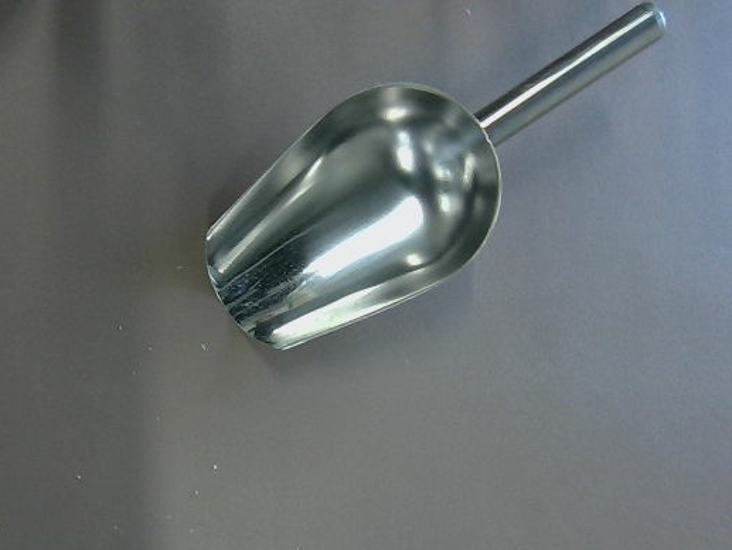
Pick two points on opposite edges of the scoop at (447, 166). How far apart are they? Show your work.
Actual size ~ 8.1 cm
Edges: (390, 84), (491, 228)
Size in pixels = sqrt((491 - 390)**2 + (228 - 84)**2) = 176 px
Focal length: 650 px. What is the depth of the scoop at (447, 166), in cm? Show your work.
Depth = focal length * actual size / size in pixels = 650 * 8.1 / 176 = 29.9 cm
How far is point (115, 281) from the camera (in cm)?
33.9
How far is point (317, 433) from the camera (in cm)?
34.5
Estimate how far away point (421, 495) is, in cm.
34.8
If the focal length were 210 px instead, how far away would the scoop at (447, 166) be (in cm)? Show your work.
Depth = focal length * actual size / size in pixels = 210 * 8.1 / 176 = 9.7 cm
